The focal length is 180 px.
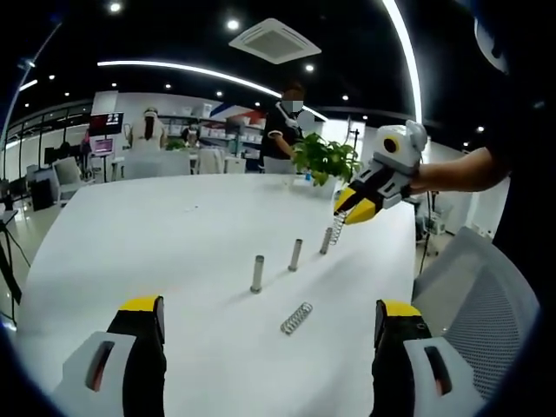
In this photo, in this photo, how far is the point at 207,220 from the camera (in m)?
0.453

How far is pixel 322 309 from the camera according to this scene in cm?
22.4

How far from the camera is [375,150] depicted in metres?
0.250

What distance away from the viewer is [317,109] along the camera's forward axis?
467.8 cm

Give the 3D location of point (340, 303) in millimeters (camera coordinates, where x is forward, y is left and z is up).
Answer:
(237, -99, -133)

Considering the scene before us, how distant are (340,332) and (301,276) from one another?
0.123 m

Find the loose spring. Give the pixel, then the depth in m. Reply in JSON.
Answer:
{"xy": [296, 318], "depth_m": 0.203}

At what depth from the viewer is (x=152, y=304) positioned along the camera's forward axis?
0.079m

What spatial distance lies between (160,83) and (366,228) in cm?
521.7

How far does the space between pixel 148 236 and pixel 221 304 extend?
23.9 centimetres

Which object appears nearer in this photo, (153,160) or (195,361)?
(195,361)

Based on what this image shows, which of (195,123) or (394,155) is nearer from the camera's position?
(394,155)

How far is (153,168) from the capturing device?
952 mm

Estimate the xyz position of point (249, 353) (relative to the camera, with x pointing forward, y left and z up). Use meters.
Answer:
(0.150, 0.026, -0.144)

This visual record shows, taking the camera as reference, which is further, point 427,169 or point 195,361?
point 427,169

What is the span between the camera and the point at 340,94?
3.671 m

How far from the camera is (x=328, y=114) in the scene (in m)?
4.745

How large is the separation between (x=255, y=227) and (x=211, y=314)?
0.286 m
